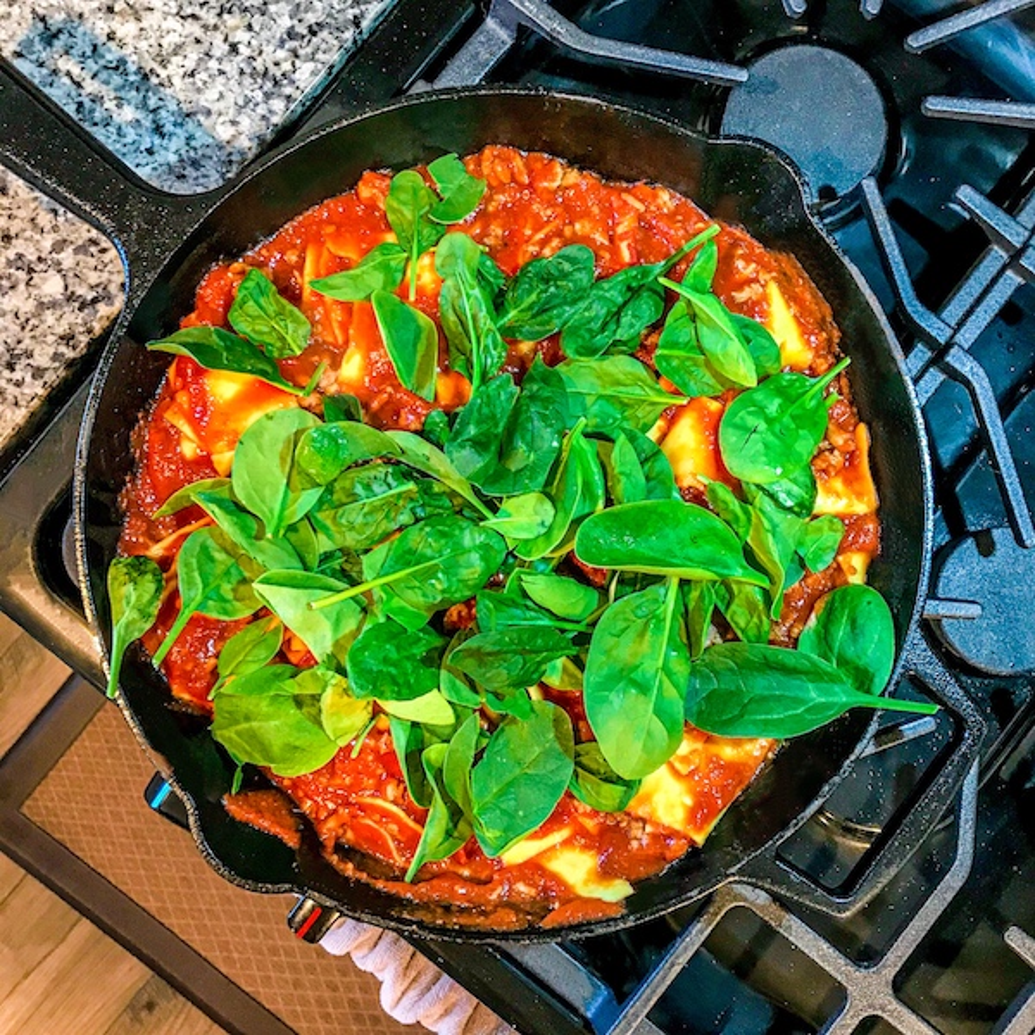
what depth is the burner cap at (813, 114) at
around 63.4 centimeters
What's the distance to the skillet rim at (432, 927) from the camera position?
around 59.5 centimeters
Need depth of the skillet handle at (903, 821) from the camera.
around 60.9 centimeters
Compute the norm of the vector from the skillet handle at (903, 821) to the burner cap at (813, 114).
around 26.7 centimeters
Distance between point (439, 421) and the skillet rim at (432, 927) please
around 18.0 centimeters
